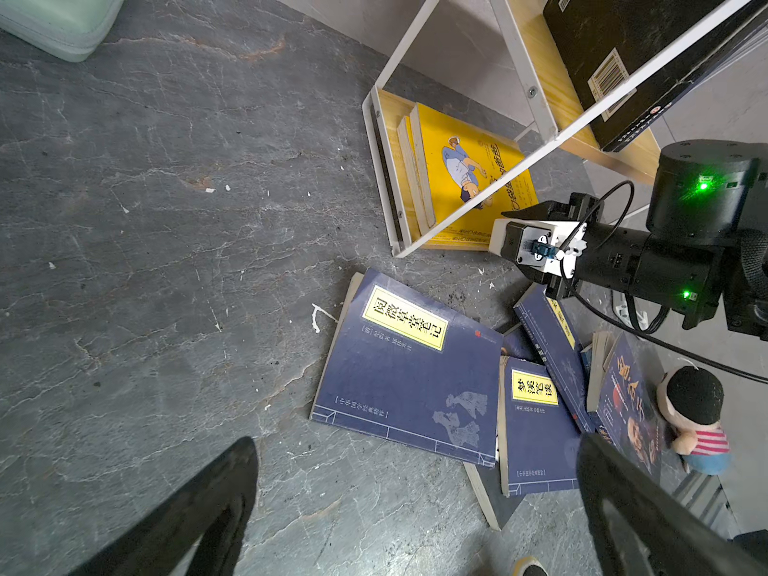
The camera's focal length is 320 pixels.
### Select the object closer to the gripper's fingertips: the navy book at (408, 387) or the mint green case at (66, 27).
the navy book

### Looking through the camera, how would the navy book at (408, 387) have to move, left/right, up/down and forward/back, to end up at the yellow book at (465, 157)? Measure in inches. No need to be exact.
right: 3 inches, up: 9 inches and forward: 4 inches

